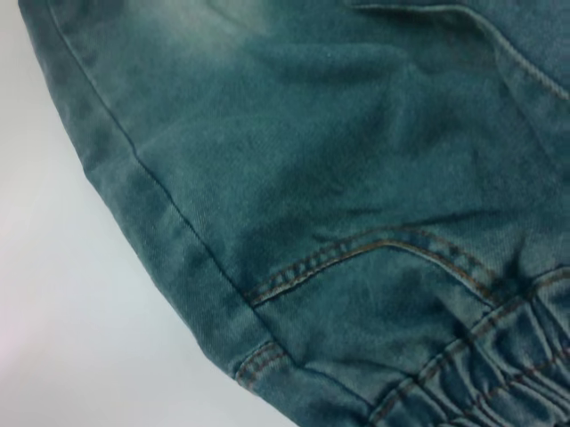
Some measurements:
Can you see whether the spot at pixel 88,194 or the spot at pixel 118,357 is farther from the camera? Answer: spot at pixel 88,194
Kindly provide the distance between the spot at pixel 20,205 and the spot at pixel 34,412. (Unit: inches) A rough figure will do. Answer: 5
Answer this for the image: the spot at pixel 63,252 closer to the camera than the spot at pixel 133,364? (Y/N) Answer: N
